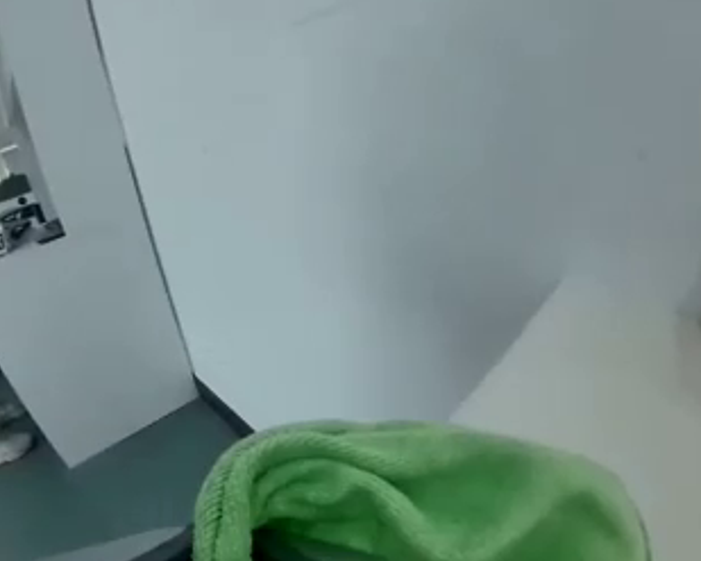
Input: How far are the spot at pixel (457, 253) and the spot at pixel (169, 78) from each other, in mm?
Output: Approx. 614 mm
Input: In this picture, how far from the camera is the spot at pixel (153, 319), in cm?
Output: Approx. 98.9 cm
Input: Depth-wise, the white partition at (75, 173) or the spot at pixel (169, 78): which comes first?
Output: The spot at pixel (169, 78)
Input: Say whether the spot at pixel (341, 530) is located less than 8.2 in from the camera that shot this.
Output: Yes
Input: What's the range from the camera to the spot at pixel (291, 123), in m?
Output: Approx. 0.450 m
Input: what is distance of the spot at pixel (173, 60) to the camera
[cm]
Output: Approx. 55.6 cm
